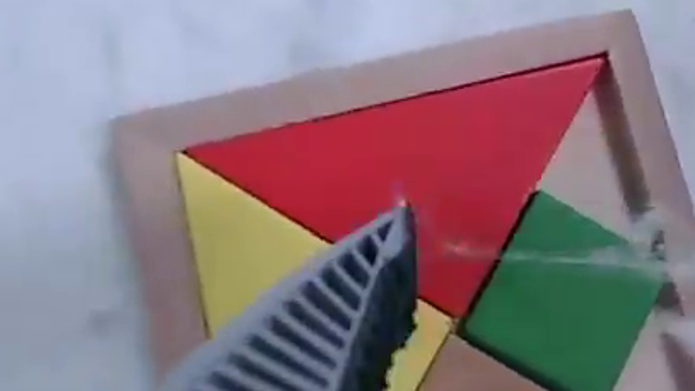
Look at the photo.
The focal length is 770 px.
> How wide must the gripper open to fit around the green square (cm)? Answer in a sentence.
I'd say 3.3 centimetres.
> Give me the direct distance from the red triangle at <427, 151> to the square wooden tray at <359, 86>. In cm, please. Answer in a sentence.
My estimate is 2.0 centimetres.
